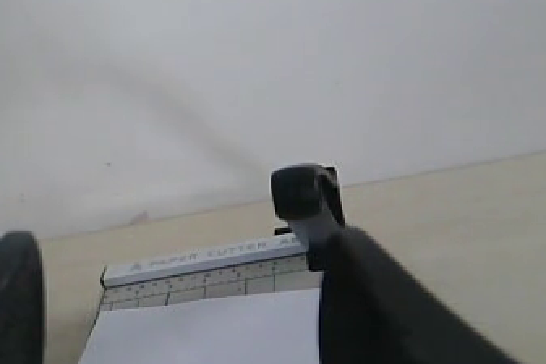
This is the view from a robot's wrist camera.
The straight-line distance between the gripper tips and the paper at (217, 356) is 41.1 cm.
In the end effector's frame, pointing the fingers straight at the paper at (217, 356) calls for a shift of 2.4 cm to the right and 27.1 cm down.
